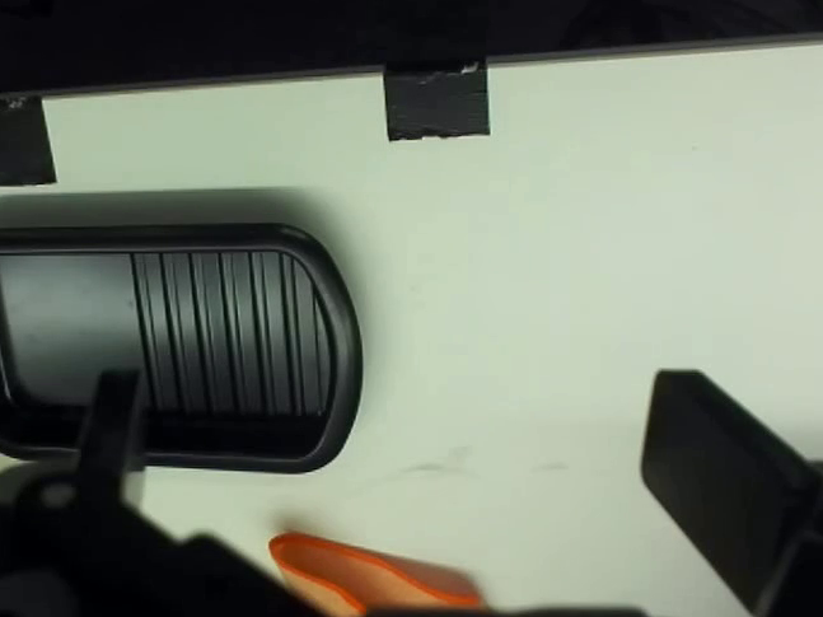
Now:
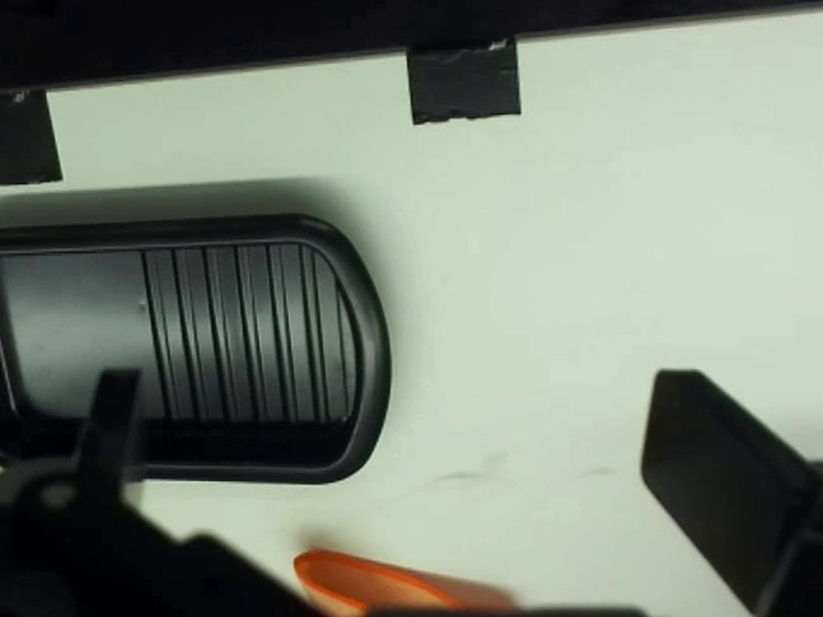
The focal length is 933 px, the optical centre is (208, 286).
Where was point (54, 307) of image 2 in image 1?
[47, 303]
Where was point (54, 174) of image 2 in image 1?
[48, 177]
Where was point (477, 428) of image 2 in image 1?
[444, 424]
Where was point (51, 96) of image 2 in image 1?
[46, 103]
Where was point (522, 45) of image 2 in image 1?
[492, 69]
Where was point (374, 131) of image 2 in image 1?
[351, 146]
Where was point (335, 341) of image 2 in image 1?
[311, 342]
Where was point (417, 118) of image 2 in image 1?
[392, 136]
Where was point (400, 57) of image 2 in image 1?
[377, 77]
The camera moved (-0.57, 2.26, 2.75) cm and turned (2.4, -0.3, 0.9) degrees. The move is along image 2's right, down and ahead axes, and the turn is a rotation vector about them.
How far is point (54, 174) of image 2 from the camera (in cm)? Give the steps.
Match in image 1: (48, 177)
Lens distortion: small
Without the rotation = (48, 177) rotated by (-2.4, 0.3, -0.9) degrees = (52, 219)
Disparity in y = 219 - 174 = 45 px
Pixels from centre = 219 - 286 = -67 px
Depth = (focal length · move down - pixels from centre · move ahead) / disparity = (933 · 2.26 - (-67) · 2.75) / 45 = (2108.58 - (-184.25)) / 45 = 2292.83 / 45 = 51.0 cm
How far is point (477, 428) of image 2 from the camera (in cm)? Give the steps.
Match in image 1: (444, 424)
Lens distortion: small
Without the rotation = (444, 424) rotated by (-2.4, 0.3, -0.9) degrees = (453, 461)
Disparity in y = 461 - 428 = 33 px
Pixels from centre = 461 - 286 = 175 px
Depth = (focal length · move down - pixels from centre · move ahead) / disparity = (933 · 2.26 - 175 · 2.75) / 33 = (2108.58 - 481.25) / 33 = 1627.33 / 33 = 49.3 cm
